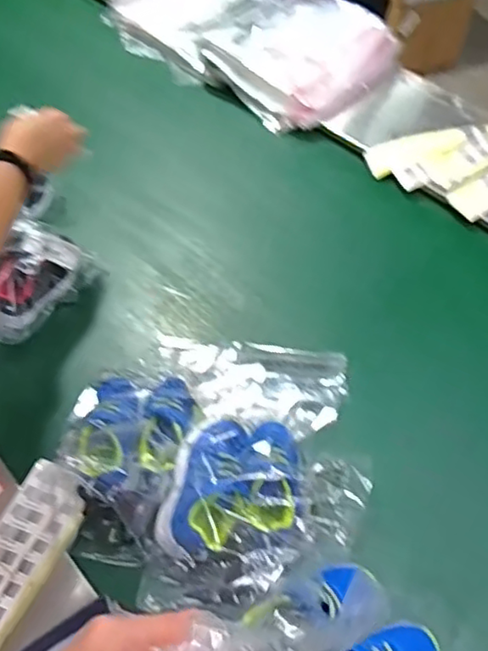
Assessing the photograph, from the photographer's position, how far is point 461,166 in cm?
102.1

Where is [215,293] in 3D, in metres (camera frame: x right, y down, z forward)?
(-0.042, -0.046, 0.916)

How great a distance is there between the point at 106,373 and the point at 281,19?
2.594 feet

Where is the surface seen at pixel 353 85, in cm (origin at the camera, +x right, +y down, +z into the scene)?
(19.4, -42.6, 113.9)

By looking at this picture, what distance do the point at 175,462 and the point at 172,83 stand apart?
0.791 metres

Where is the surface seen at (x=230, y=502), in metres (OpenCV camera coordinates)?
(-0.015, 0.186, 0.643)

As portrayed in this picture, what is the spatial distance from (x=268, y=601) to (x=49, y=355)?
1.479ft

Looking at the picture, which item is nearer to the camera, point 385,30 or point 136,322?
point 136,322

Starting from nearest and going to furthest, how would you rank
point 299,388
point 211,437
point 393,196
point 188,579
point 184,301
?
point 188,579
point 211,437
point 299,388
point 184,301
point 393,196

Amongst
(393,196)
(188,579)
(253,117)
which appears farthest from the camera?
(253,117)

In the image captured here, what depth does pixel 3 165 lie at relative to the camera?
70.1 centimetres

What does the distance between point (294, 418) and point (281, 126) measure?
0.587 m

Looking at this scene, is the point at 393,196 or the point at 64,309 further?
the point at 393,196

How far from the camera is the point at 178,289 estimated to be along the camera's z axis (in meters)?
0.897

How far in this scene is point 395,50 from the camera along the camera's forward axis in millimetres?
1171

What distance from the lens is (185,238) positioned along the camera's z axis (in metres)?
0.950

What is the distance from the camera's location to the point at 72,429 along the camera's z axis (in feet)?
2.267

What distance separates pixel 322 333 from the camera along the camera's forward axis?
923 mm

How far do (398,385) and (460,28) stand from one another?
1670 mm

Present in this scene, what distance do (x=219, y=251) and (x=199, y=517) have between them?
45.0 centimetres

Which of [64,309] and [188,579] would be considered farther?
[64,309]

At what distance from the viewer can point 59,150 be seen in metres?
0.845

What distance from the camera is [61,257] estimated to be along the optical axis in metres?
0.878
